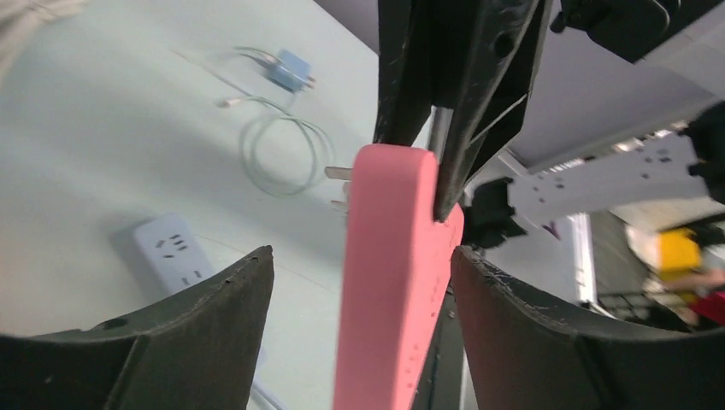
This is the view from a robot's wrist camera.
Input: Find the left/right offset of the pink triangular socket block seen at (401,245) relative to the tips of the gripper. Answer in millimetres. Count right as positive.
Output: 17
